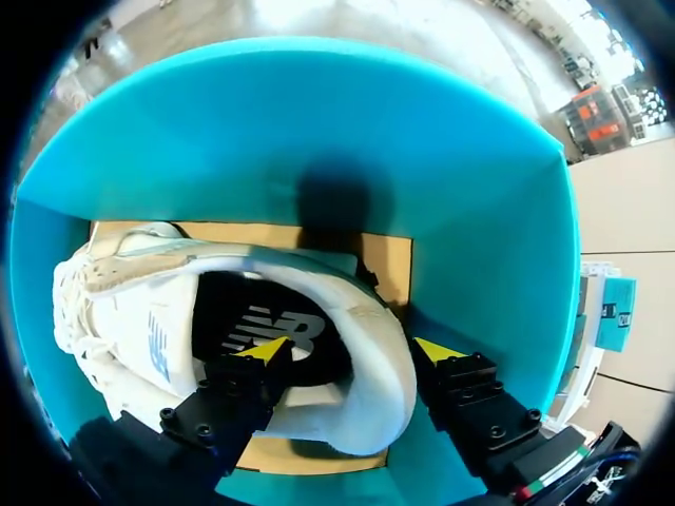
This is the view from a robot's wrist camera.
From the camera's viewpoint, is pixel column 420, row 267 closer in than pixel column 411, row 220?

No.

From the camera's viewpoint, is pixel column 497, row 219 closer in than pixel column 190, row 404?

No.

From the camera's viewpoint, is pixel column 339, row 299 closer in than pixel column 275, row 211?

Yes.

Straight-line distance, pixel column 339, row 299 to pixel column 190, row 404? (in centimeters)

6.5 cm.

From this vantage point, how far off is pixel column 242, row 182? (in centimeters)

8.8 cm.

